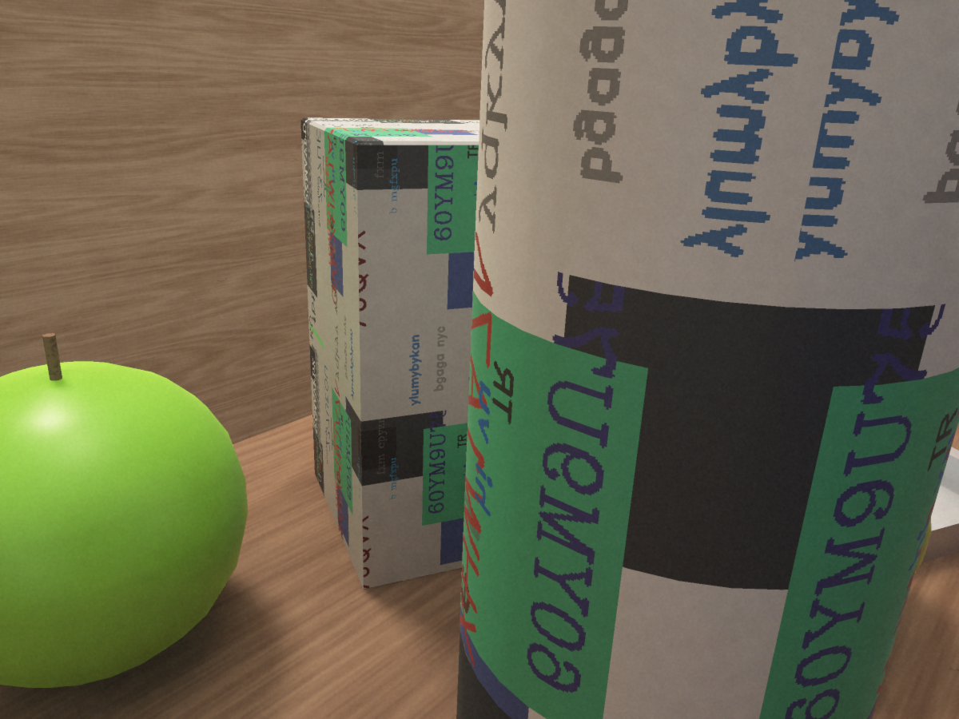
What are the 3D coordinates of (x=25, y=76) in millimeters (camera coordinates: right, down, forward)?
(-282, -176, 479)

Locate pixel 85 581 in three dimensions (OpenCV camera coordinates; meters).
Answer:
(-0.077, 0.043, 0.150)

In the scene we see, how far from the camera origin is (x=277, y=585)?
0.216 m

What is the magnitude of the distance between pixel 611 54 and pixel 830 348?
0.135ft

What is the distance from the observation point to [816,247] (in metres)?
0.084

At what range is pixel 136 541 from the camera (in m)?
0.155

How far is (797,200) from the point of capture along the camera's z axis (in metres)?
0.082

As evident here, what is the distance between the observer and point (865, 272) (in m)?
0.085

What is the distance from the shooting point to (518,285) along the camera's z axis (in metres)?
0.103

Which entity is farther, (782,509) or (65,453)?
(65,453)

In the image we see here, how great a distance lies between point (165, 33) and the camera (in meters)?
0.538

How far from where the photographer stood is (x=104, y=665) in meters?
0.162

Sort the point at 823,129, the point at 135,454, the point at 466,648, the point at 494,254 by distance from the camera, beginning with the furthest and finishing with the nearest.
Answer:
1. the point at 135,454
2. the point at 466,648
3. the point at 494,254
4. the point at 823,129

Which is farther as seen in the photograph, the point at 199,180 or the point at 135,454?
the point at 199,180

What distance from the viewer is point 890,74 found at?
0.077 metres

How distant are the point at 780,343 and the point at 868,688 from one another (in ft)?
0.209

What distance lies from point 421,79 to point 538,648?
0.693m

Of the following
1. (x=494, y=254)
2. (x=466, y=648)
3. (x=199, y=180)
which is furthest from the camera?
(x=199, y=180)

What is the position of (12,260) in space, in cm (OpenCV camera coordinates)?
(-30.3, -6.5, 50.1)

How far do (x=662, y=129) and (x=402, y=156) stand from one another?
0.103 meters

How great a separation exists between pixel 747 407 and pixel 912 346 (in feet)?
0.067

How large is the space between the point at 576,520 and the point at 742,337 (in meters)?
0.034

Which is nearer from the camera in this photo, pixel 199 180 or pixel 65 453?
pixel 65 453
